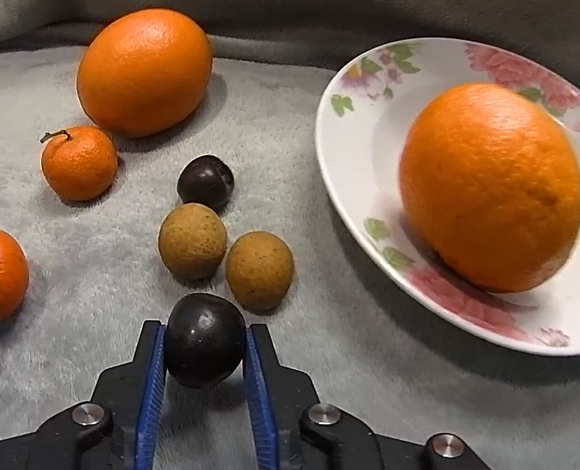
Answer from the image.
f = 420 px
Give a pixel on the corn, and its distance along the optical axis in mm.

I don't see the corn anywhere in the frame.

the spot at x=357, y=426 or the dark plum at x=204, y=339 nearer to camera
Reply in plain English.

Looks like the spot at x=357, y=426.

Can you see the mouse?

no

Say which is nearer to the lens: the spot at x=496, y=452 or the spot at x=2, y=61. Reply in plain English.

The spot at x=496, y=452 is in front.

